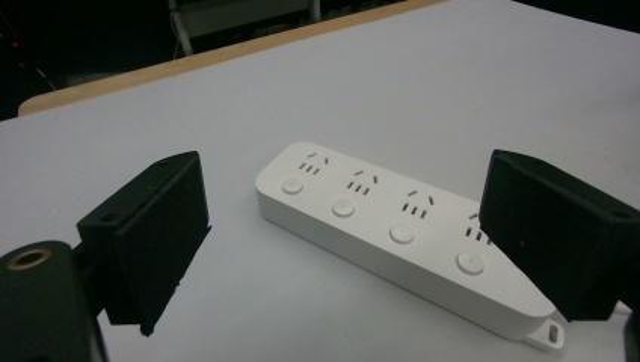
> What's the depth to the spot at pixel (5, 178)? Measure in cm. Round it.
Estimated at 31 cm.
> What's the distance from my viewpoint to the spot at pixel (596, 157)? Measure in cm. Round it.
29 cm.
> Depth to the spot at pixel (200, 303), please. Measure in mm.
Looks like 211 mm.
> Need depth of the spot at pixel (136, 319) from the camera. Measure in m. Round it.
About 0.07 m.
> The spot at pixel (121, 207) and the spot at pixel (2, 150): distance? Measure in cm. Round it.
Roughly 40 cm.
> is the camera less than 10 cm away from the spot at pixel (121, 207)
yes
